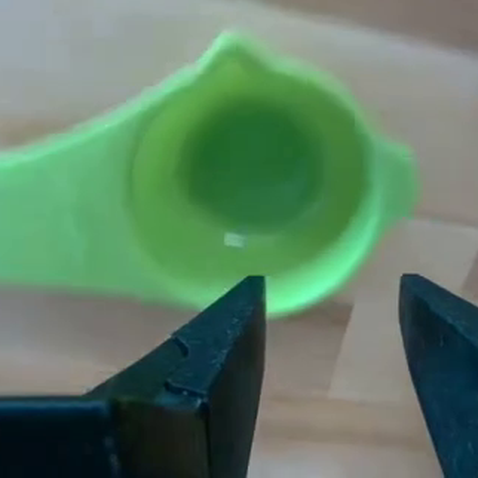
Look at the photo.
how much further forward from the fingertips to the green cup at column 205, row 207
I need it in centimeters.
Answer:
4.3
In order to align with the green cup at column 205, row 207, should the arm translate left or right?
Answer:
left
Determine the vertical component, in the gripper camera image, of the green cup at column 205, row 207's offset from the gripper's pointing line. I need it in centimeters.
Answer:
up 0.5
